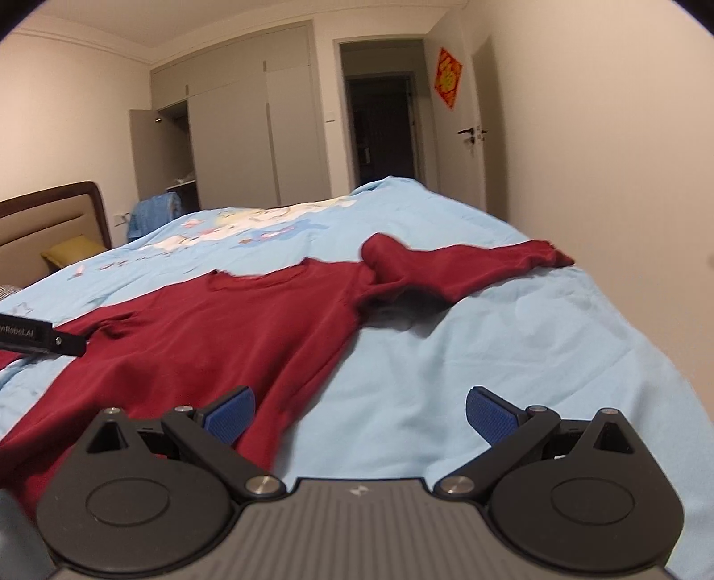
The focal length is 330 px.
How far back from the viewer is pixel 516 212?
2239 millimetres

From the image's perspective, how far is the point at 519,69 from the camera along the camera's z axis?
1.649m

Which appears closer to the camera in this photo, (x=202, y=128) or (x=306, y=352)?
(x=306, y=352)

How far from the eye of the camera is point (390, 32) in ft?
7.443

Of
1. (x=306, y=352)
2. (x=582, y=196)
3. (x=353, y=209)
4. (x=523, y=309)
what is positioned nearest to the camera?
(x=306, y=352)

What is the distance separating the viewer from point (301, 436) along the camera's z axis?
240 mm

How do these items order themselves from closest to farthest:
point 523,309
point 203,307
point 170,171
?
1. point 523,309
2. point 203,307
3. point 170,171

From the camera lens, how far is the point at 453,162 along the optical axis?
242.5 cm

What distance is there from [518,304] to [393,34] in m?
3.090

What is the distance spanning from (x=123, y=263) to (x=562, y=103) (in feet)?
7.446

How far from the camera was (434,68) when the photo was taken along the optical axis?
88.19 inches

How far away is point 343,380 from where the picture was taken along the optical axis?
293 millimetres

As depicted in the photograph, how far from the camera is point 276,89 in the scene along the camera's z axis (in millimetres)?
2491

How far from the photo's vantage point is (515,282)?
41.0 cm

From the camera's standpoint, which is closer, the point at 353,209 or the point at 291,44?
the point at 353,209

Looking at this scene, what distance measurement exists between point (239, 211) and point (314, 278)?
1.565 m

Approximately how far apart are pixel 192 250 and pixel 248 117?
88.99 inches

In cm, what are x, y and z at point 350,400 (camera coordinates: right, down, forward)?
(-0.8, 8.3, 27.2)

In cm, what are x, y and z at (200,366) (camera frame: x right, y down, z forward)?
(-16.0, 6.4, 30.0)

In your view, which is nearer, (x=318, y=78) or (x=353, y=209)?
(x=353, y=209)

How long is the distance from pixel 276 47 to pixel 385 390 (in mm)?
3262

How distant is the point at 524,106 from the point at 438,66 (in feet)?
2.812

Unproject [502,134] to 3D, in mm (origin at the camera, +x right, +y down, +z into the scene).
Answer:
(1100, -1308, 2179)
